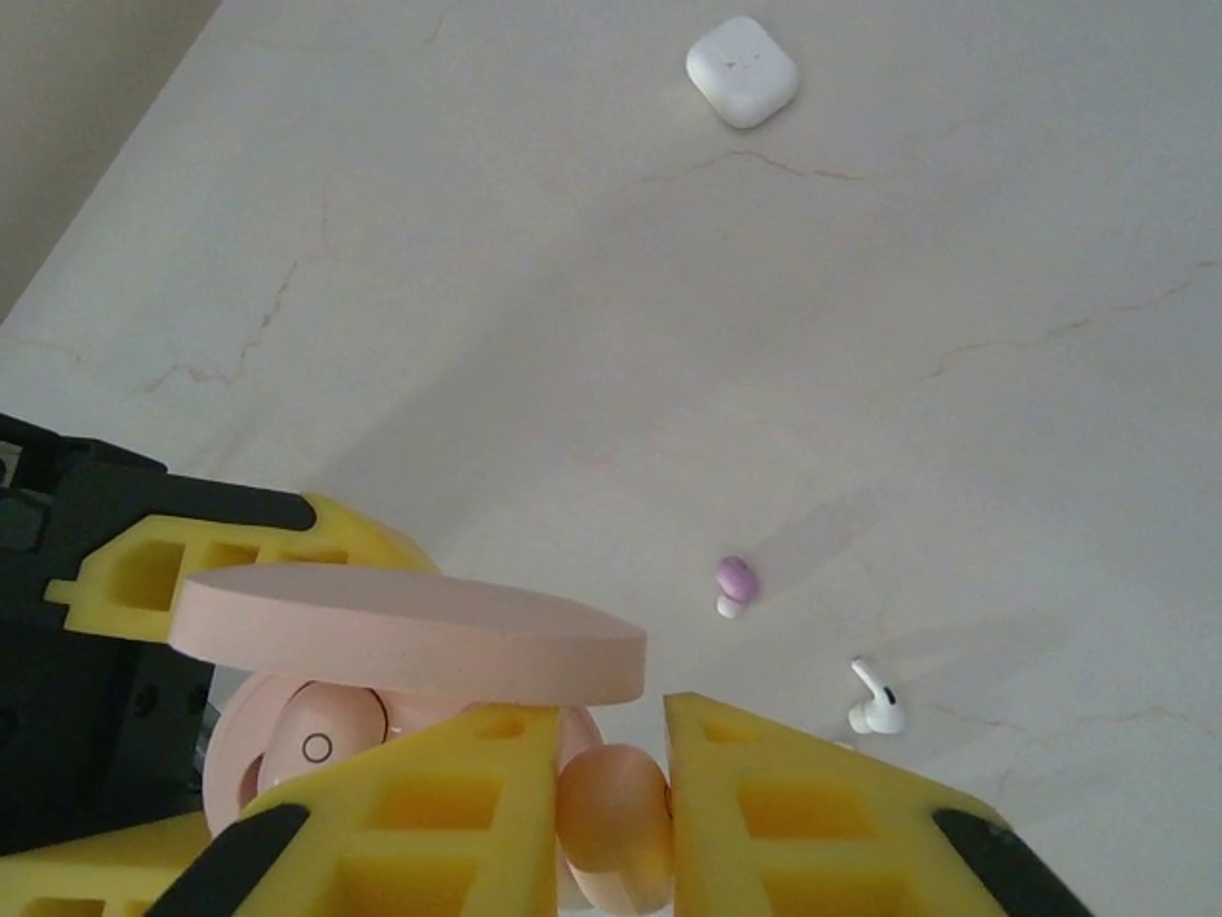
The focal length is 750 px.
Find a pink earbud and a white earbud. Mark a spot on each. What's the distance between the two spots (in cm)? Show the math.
Pink earbud: pixel (329, 725), depth ~ 10.4 cm
White earbud: pixel (881, 715), depth ~ 31.1 cm
Offset in the image plane ~ 16.8 cm
Depth offset = 31.1 - 10.4 = 20.7 cm
Distance = sqrt(offset in the image plane**2 + depth offset**2) = sqrt(16.8**2 + 20.7**2) = 26.7 cm
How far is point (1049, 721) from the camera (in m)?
0.305
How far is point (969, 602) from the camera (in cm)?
32.3
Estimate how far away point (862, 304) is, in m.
0.364
